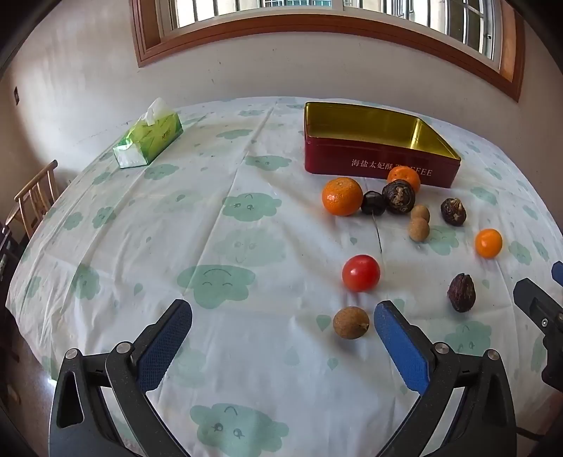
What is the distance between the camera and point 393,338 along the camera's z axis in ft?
0.269

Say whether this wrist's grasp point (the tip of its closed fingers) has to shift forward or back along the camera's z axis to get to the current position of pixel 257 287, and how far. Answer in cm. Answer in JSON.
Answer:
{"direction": "forward", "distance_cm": 4.3}

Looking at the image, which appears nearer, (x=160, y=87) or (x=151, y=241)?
(x=151, y=241)

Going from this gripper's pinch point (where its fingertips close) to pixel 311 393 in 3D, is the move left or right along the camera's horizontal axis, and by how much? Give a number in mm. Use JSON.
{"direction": "right", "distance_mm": 19}

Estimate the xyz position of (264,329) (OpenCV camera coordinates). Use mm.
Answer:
(-14, 68, 151)

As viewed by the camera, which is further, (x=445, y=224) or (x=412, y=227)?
(x=445, y=224)

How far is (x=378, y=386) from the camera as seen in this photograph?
11.5 cm

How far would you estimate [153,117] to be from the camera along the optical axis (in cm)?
32.1

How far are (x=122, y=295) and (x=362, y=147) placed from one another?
313 millimetres

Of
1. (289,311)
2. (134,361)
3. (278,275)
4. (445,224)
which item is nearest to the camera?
(134,361)

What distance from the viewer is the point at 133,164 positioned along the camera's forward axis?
325mm

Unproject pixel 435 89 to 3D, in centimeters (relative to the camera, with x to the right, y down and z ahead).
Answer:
(52.1, -50.8, 46.7)

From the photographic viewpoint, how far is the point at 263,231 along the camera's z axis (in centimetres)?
21.1

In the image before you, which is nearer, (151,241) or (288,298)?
(288,298)

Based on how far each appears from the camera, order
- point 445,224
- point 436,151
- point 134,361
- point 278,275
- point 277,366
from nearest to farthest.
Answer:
1. point 134,361
2. point 277,366
3. point 278,275
4. point 445,224
5. point 436,151

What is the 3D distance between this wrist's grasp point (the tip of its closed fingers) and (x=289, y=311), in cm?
3.6

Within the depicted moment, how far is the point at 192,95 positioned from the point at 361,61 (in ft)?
2.018

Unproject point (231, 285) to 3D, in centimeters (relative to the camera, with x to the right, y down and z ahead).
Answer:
(-4.3, 4.0, 17.5)

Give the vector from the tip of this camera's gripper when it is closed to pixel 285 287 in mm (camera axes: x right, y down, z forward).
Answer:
(2, 5, 42)

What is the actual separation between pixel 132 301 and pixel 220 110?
51.5 cm

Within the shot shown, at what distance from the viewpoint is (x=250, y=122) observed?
40.4cm

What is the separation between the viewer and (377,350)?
0.134 meters

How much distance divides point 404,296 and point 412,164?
18.0 cm

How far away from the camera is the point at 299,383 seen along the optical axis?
0.404 feet

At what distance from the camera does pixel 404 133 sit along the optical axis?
13.66 inches

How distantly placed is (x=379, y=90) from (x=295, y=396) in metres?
0.792

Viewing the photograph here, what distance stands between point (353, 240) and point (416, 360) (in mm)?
146
